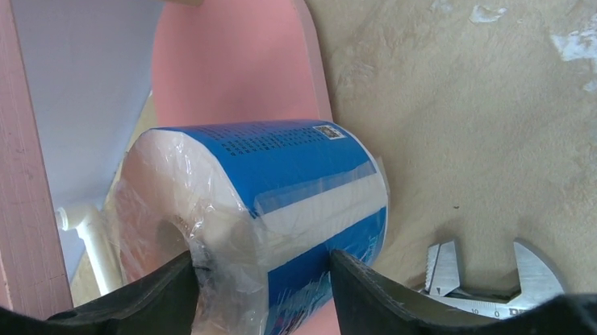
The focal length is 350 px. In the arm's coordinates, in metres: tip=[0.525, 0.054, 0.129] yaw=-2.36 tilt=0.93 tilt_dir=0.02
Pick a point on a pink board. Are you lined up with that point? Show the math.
Pink board: pixel (238, 72)
Going straight down, the gripper lands at: (263, 253)
Error right in the picture ~ -0.100 m
Error up in the picture ~ 0.088 m
Picture right, in the arm's axes = (cos(yaw), sin(yaw)) = (cos(-2.36), sin(-2.36)) = (-0.710, -0.704)
Picture up, in the arm's axes = (-sin(yaw), cos(yaw)) = (0.704, -0.710)
Move = error right * picture right + error up * picture up = -0.100 * (-0.710, -0.704) + 0.088 * (0.704, -0.710) = (0.133, 0.008) m
Goal = tip + move = (0.525, 0.054) + (0.133, 0.008) = (0.658, 0.062) m
Distance to move = sqrt(0.133**2 + 0.008**2) = 0.133 m
Lined up (within 0.02 m)? 0.133 >= 0.02, so no
